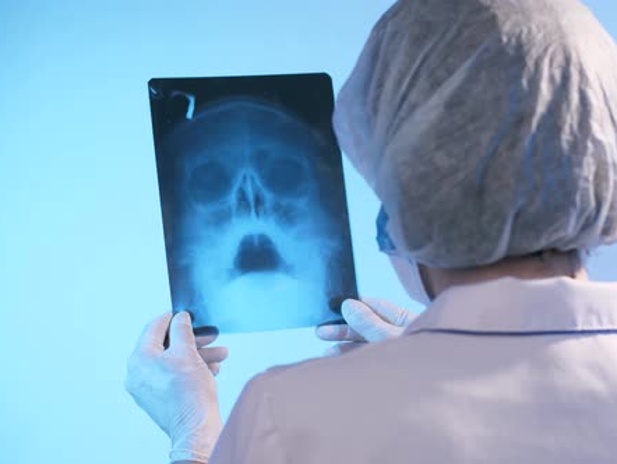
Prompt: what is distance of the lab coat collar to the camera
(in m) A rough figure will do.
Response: around 0.9 m

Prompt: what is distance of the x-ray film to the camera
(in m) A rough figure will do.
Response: around 1.3 m

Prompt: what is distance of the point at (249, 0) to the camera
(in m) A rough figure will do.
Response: around 1.5 m

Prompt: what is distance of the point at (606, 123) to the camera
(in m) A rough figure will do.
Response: around 0.9 m

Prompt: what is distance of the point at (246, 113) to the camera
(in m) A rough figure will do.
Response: around 1.3 m

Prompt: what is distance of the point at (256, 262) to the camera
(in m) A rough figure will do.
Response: around 1.3 m

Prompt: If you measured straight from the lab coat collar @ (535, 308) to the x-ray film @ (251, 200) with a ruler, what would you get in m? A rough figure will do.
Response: around 0.5 m

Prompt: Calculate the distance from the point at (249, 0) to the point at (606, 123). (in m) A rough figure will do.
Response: around 0.7 m

